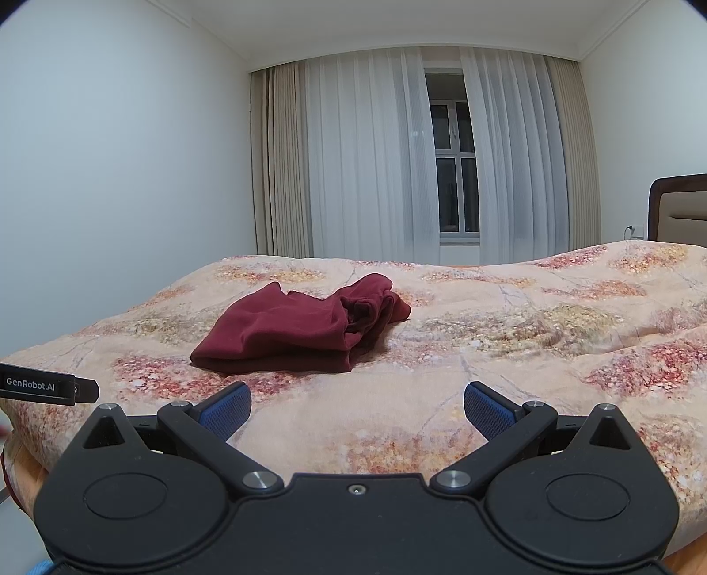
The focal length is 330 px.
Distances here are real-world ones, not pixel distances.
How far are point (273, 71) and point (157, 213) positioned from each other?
196.8 centimetres

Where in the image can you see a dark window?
(455, 168)

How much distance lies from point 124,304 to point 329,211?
1915mm

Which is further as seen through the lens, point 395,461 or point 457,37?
point 457,37

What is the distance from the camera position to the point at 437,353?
0.390m

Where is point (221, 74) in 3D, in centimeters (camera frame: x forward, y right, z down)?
(207.8, -113.5, -191.7)

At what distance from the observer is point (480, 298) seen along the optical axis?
60.2 centimetres

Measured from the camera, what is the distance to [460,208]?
339.0 centimetres

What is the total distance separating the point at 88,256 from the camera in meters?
1.174

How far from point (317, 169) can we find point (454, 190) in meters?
1.530

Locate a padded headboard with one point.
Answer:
(681,208)

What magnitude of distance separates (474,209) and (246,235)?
2.366m

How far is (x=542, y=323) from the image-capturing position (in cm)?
42.6

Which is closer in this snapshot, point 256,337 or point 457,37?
point 256,337

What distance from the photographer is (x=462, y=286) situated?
0.692 meters

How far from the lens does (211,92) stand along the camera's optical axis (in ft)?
6.610

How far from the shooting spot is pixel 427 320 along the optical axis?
0.515m

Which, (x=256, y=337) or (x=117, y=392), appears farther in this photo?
(x=256, y=337)

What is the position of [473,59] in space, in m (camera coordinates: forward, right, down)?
(2.282, 1.062, -2.263)
